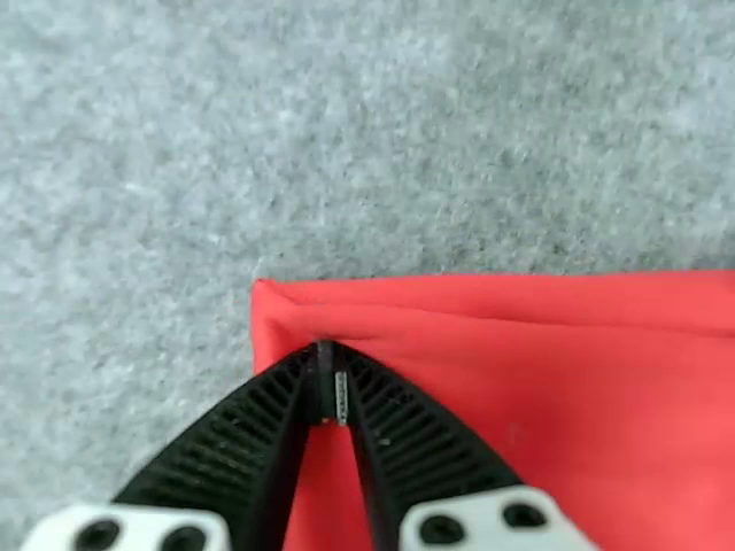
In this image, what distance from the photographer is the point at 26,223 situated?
110 millimetres

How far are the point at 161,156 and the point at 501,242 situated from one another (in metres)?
0.080

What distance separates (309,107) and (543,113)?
55 mm

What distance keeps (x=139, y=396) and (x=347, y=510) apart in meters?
0.055

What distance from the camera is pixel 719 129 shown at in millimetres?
130

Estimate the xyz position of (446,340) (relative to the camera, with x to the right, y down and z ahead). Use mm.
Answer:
(22, 17, 124)

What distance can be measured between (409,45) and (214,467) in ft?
0.309

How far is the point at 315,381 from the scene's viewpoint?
0.115 meters

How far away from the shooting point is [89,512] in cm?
7.4

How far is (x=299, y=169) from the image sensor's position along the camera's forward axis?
0.116 meters

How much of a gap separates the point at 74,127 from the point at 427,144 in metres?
0.076

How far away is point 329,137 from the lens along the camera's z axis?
11.6cm

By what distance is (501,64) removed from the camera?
12.0cm

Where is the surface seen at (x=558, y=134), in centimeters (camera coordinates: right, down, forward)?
(4.9, -3.2, 12.4)

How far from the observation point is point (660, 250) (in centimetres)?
13.2

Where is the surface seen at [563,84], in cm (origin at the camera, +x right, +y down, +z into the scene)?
(4.9, -4.3, 12.3)

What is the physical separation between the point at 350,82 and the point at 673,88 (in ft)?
0.259

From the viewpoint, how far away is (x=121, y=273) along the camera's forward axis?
11.4cm
